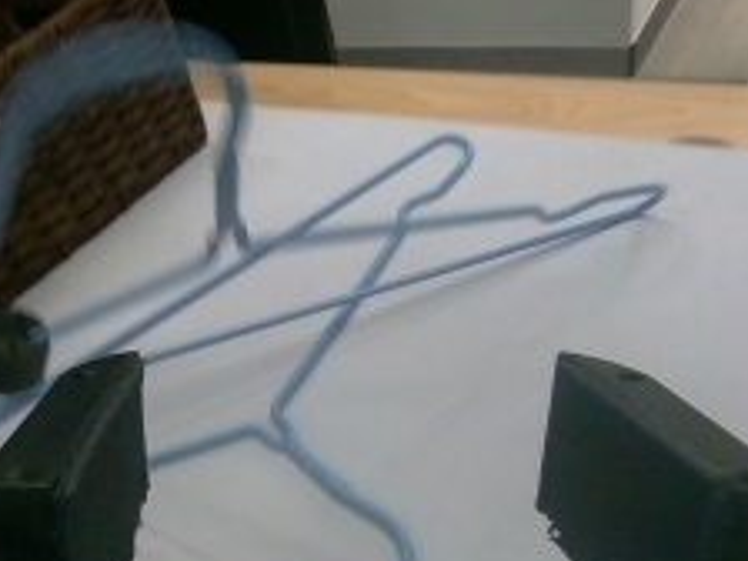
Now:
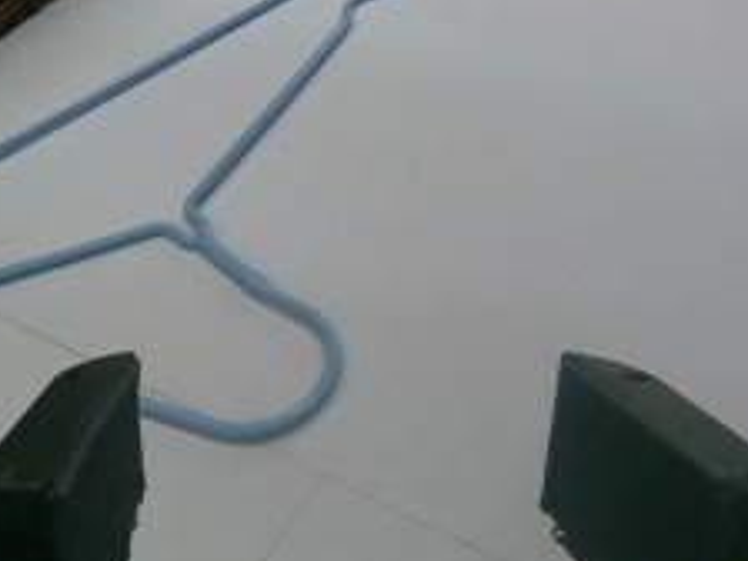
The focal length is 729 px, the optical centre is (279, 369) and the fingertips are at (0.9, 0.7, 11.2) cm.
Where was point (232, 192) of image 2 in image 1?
[311, 395]
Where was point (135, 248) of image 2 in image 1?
[230, 448]
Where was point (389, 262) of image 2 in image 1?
[450, 467]
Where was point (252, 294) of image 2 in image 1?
[333, 495]
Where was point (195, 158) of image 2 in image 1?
[279, 365]
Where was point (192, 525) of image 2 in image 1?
out of view
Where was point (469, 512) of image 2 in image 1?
out of view
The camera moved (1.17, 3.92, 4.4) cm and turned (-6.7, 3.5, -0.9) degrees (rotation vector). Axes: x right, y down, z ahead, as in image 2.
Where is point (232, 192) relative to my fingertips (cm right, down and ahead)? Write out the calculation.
Match in image 1: (311, 395)
Lens distortion: small
With the camera's turn undone = (311, 395) rotated by (6.7, -3.5, 0.9) degrees = (267, 310)
Disparity in y = 310 - 192 = 118 px
Pixels from centre = 310 - 369 = -59 px
Depth = (focal length * move down - pixels from centre * move ahead) / disparity = (729 * 3.92 - (-59) * 4.4) / 118 = (2857.68 - (-259.6)) / 118 = 3117.28 / 118 = 26.4 cm
Right of the camera = (x - centre x) * depth / focal length = (232 - 279) * 26.4 / 729 = -1.7 cm
Down from the camera = (y - centre y) * depth / focal length = (192 - 369) * 26.4 / 729 = -6.4 cm
From the fingertips = (right, down, depth) - fingertips = (-1.7, -6.4, 26.4) - (0.9, 0.7, 11.2) = (-2.6, -7.1, 15.2) cm
Between the fingers? no
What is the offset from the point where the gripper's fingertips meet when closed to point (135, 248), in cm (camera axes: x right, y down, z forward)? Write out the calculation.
Match in image 1: (230, 448)
Lens distortion: small
With the camera's turn undone = (230, 448) rotated by (6.7, -3.5, 0.9) degrees = (185, 362)
Disparity in y = 362 - 248 = 114 px
Pixels from centre = 362 - 369 = -7 px
Depth = (focal length * move down - pixels from centre * move ahead) / disparity = (729 * 3.92 - (-7) * 4.4) / 114 = (2857.68 - (-30.8)) / 114 = 2888.48 / 114 = 25.3 cm
Right of the camera = (x - centre x) * depth / focal length = (135 - 279) * 25.3 / 729 = -5.0 cm
Down from the camera = (y - centre y) * depth / focal length = (248 - 369) * 25.3 / 729 = -4.2 cm
From the fingertips = (right, down, depth) - fingertips = (-5.0, -4.2, 25.3) - (0.9, 0.7, 11.2) = (-5.9, -4.9, 14.1) cm
Between the fingers? no
